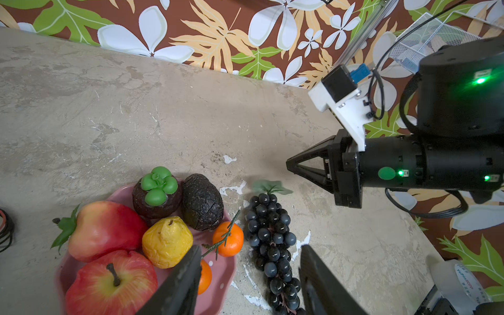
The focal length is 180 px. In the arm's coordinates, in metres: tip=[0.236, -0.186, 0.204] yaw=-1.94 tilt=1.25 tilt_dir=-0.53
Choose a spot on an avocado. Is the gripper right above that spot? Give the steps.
Avocado: at (202, 199)
Where the gripper would land: (189, 298)
Gap right in the picture ≈ -0.015 m (as if seen from straight overhead; perspective puts the point's pixel right of the landing spot)
Gap up in the picture ≈ 0.093 m
Picture right, in the arm's axes = (cos(yaw), sin(yaw)) = (cos(-1.94), sin(-1.94)) = (-0.361, -0.933)
Picture up, in the arm's axes = (-sin(yaw), cos(yaw)) = (0.933, -0.361)
Move = gap right * picture right + gap up * picture up = -0.015 * (-0.361, -0.933) + 0.093 * (0.933, -0.361) = (0.092, -0.020) m
Target = tip + move = (0.236, -0.186) + (0.092, -0.020) = (0.328, -0.206) m
Length of the move = sqrt(0.092^2 + (-0.020)^2) = 0.094 m
Lined up (within 0.02 m)? 0.094 >= 0.02, so no
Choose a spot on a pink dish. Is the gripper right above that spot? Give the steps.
Pink dish: at (210, 300)
Where the gripper would land: (189, 298)
Gap right in the picture ≈ 0.025 m
Gap up in the picture ≈ -0.002 m
Picture right, in the arm's axes = (cos(yaw), sin(yaw)) = (cos(-1.94), sin(-1.94)) = (-0.361, -0.933)
Picture up, in the arm's axes = (-sin(yaw), cos(yaw)) = (0.933, -0.361)
Move = gap right * picture right + gap up * picture up = 0.025 * (-0.361, -0.933) + (-0.002) * (0.933, -0.361) = (-0.011, -0.023) m
Target = tip + move = (0.236, -0.186) + (-0.011, -0.023) = (0.225, -0.209) m
Length of the move = sqrt((-0.011)^2 + (-0.023)^2) = 0.025 m
Lined up (within 0.02 m)? 0.025 >= 0.02, so no
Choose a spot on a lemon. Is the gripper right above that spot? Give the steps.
Lemon: at (167, 240)
Where the gripper would land: (189, 298)
Gap right in the picture ≈ -0.044 m
Gap up in the picture ≈ 0.042 m
Picture right, in the arm's axes = (cos(yaw), sin(yaw)) = (cos(-1.94), sin(-1.94)) = (-0.361, -0.933)
Picture up, in the arm's axes = (-sin(yaw), cos(yaw)) = (0.933, -0.361)
Move = gap right * picture right + gap up * picture up = -0.044 * (-0.361, -0.933) + 0.042 * (0.933, -0.361) = (0.055, 0.026) m
Target = tip + move = (0.236, -0.186) + (0.055, 0.026) = (0.291, -0.160) m
Length of the move = sqrt(0.055^2 + 0.026^2) = 0.061 m
Lined up (within 0.02 m)? 0.061 >= 0.02, so no
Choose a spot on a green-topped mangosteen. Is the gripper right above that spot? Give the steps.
Green-topped mangosteen: at (156, 192)
Where the gripper would land: (189, 298)
Gap right in the picture ≈ -0.071 m
Gap up in the picture ≈ 0.089 m
Picture right, in the arm's axes = (cos(yaw), sin(yaw)) = (cos(-1.94), sin(-1.94)) = (-0.361, -0.933)
Picture up, in the arm's axes = (-sin(yaw), cos(yaw)) = (0.933, -0.361)
Move = gap right * picture right + gap up * picture up = -0.071 * (-0.361, -0.933) + 0.089 * (0.933, -0.361) = (0.109, 0.034) m
Target = tip + move = (0.236, -0.186) + (0.109, 0.034) = (0.345, -0.152) m
Length of the move = sqrt(0.109^2 + 0.034^2) = 0.114 m
Lined up (within 0.02 m)? 0.114 >= 0.02, so no
